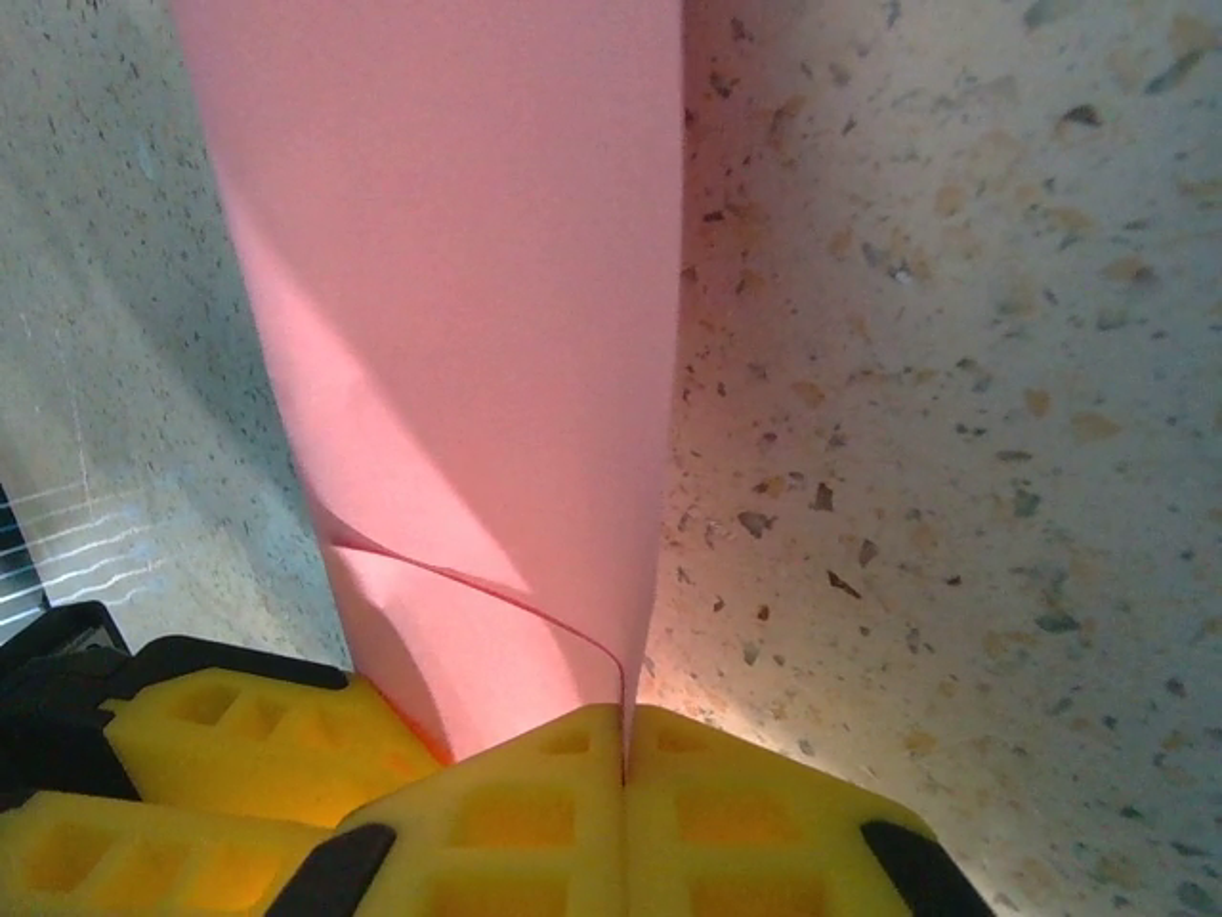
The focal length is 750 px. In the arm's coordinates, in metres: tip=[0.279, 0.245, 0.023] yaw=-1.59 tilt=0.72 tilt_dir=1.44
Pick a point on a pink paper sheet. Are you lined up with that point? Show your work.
Pink paper sheet: pixel (451, 176)
Going straight down, the gripper lands at: (695, 685)
Error right in the image ≈ -0.033 m
Error up in the image ≈ 0.065 m
Image right, in the arm's axes = (cos(yaw), sin(yaw)) = (cos(-1.59), sin(-1.59)) = (-0.019, -1.000)
Image up, in the arm's axes = (-sin(yaw), cos(yaw)) = (1.000, -0.019)
Move = error right × image right + error up × image up = -0.033 × (-0.019, -1.000) + 0.065 × (1.000, -0.019) = (0.066, 0.032) m
Goal = tip + move = (0.279, 0.245) + (0.066, 0.032) = (0.345, 0.277) m
Distance to move = √(0.066² + 0.032²) = 0.073 m
Lined up (within 0.02 m)? 0.073 ≥ 0.02, so no
